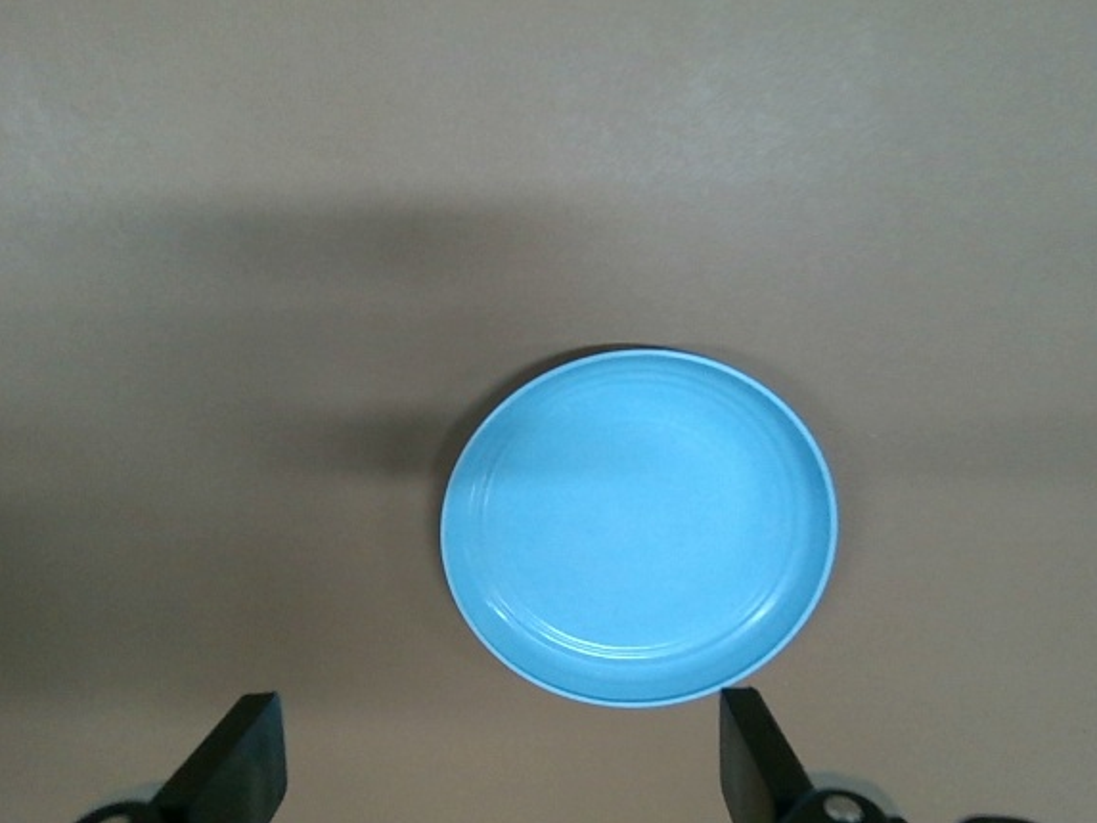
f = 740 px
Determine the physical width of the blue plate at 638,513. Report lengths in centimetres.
19.4
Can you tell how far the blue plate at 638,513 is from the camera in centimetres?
38.3
